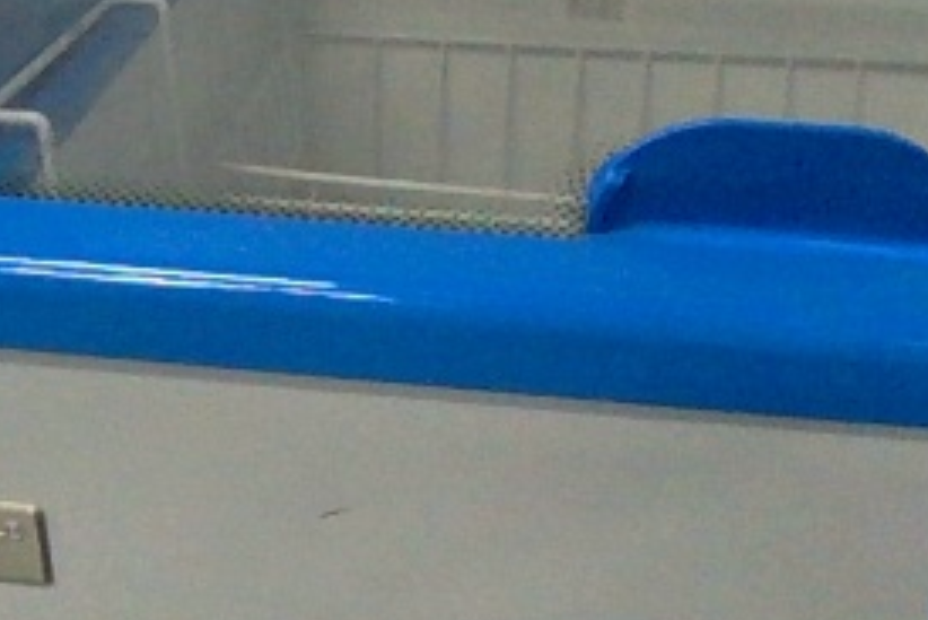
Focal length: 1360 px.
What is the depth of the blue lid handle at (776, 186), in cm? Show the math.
Physical size ≈ 2.5 cm
Opposite edges: (773, 241), (781, 122)
Apparent size = √((781 − 773)² + (241 − 122)²) = 119 px
Depth = focal length × physical size ÷ apparent size = 1360 × 2.5 ÷ 119 = 28.6 cm
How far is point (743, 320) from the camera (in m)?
0.266
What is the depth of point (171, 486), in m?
0.306
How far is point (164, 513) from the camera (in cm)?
31.1
